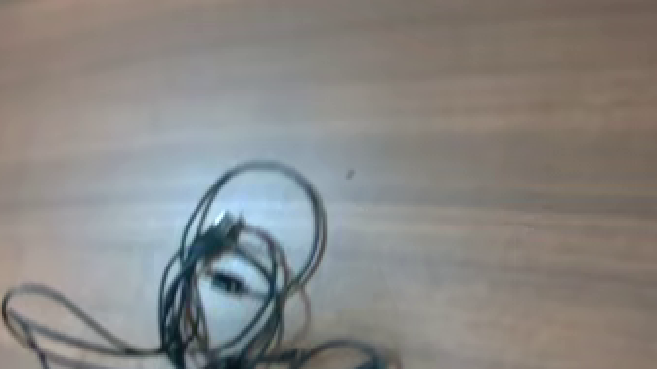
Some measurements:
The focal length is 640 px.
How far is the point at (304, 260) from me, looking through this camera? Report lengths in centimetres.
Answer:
About 45.9 cm.
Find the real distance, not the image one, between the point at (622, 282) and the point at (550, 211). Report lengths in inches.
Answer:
My estimate is 2.3 in.
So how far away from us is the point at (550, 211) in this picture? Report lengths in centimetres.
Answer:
About 39.2 cm from the camera.
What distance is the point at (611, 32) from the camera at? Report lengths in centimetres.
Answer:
40.8 cm, roughly.
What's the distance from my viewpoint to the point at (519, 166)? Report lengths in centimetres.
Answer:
Roughly 40.9 cm.
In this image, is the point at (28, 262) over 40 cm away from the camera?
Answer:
Yes
